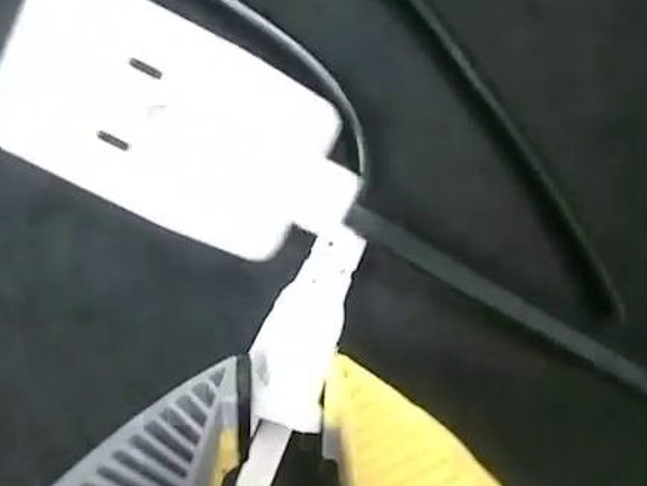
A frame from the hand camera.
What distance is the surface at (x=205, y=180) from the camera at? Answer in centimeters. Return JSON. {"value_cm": 13.5}
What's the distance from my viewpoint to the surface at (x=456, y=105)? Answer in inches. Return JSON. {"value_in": 5.8}
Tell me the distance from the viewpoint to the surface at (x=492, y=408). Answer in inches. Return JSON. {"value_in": 6.1}
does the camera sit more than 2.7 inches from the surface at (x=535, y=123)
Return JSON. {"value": true}
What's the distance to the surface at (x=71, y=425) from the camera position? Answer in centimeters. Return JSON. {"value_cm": 15.3}
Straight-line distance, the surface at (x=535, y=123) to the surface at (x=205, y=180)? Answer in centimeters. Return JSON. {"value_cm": 7.1}
